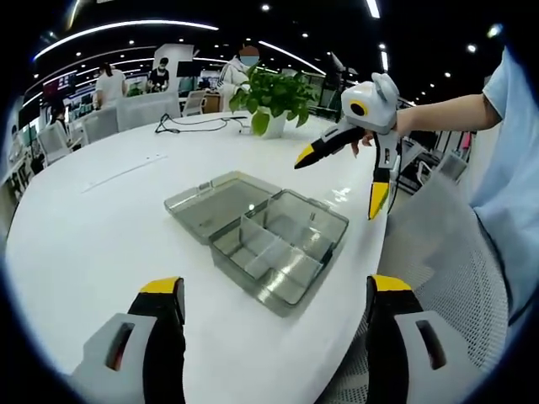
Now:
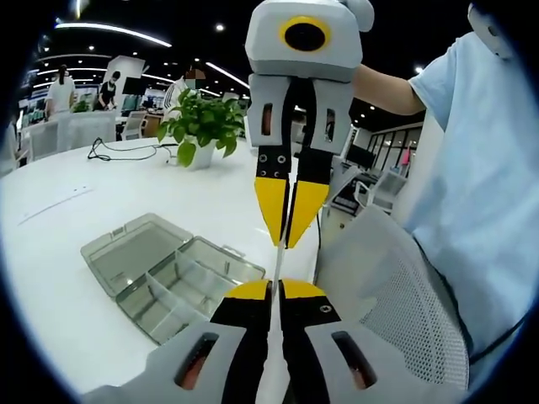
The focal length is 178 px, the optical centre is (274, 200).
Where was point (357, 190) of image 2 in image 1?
[420, 170]
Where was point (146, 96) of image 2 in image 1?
[200, 77]
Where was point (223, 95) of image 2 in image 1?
[281, 72]
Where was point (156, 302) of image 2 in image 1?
[243, 247]
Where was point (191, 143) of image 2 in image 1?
[265, 113]
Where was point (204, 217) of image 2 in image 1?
[285, 178]
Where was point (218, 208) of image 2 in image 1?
[297, 171]
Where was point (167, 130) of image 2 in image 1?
[239, 102]
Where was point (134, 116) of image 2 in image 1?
[193, 96]
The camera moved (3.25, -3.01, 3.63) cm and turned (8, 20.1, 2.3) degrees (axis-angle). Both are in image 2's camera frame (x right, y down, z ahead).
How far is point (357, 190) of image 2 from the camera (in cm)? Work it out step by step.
In image 1: (420, 170)
Lens distortion: too large to triangulate
Depth ≈ 253.3 cm
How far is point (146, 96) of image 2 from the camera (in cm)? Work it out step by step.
In image 1: (200, 77)
Lens distortion: too large to triangulate
Depth ≈ 307.8 cm
